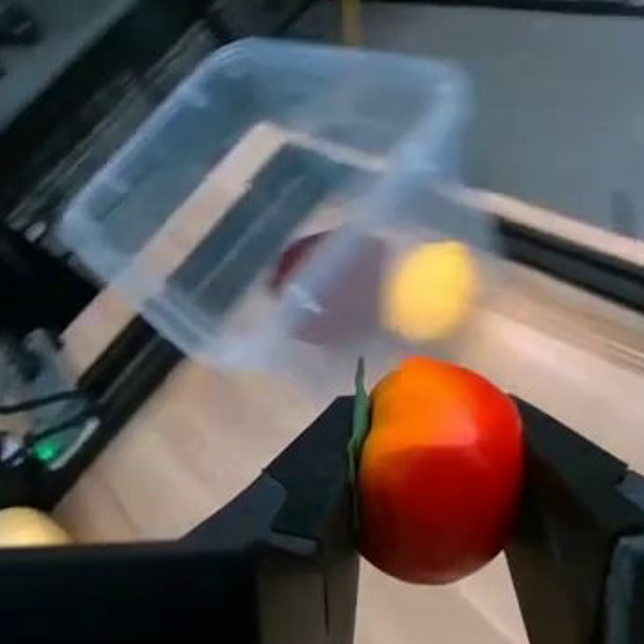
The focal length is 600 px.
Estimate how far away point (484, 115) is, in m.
1.876
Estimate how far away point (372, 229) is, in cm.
27.1
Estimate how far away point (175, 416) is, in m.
0.476
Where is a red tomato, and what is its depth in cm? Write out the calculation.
Pixel: (442, 448)
Edge pixels: (420, 582), (461, 367)
Span in pixels = √((461 - 420)² + (582 - 367)²) = 219 px
Actual span ≈ 3.2 cm
Depth = focal length · actual span / span in pixels = 600 · 3.2 / 219 = 8.8 cm
